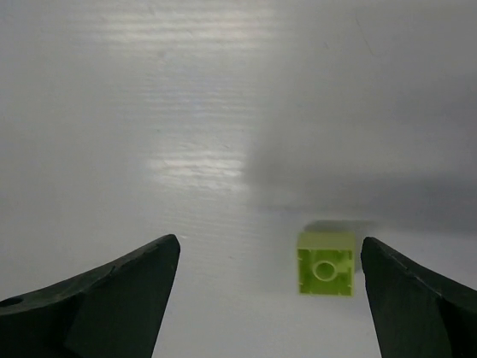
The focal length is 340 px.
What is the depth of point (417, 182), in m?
0.179
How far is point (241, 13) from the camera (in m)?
0.163
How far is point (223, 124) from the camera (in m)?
0.184
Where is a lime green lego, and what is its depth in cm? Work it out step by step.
Location: (326, 254)
Opposite edges: (326, 232), (326, 294)
Apparent size = 294 − 232 = 62 px
Physical size ≈ 3.4 cm
Depth = focal length × physical size / apparent size = 340 × 3.4 / 62 = 18.6 cm
